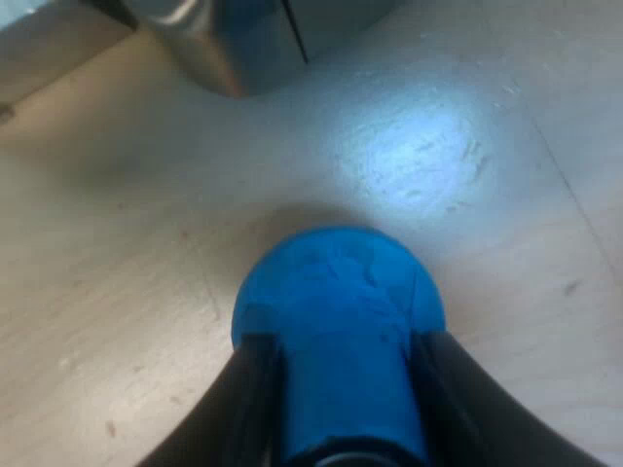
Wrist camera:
So how far away from us is the espresso machine seen at (234, 39) in this picture, in cm? Format: JSON -> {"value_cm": 10.1}
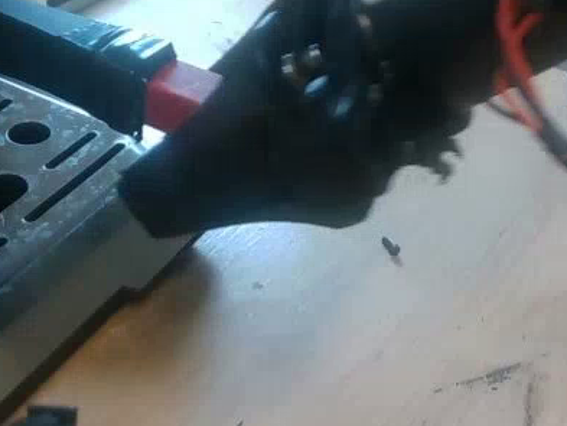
So how far away from us is the spot at (345, 136) in this picture, in cm? Format: JSON -> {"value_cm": 23.2}
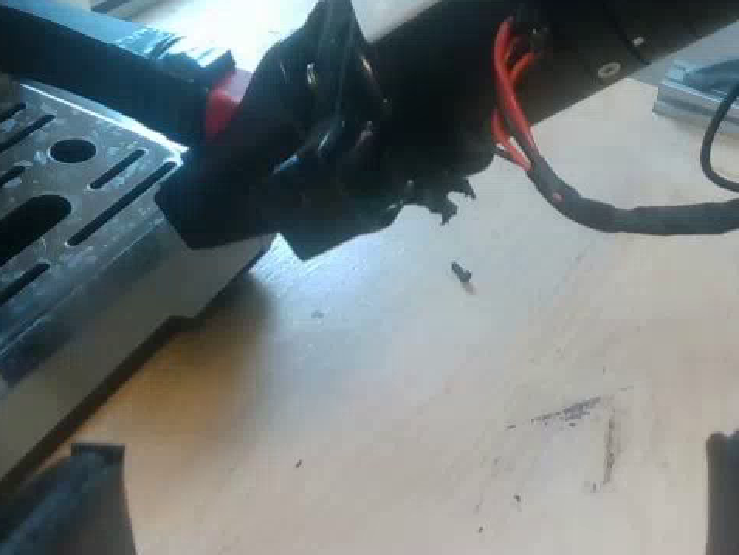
So how far away from us is the small dark screw seen at (462, 273) in this picture, in cm? Format: JSON -> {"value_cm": 46.1}
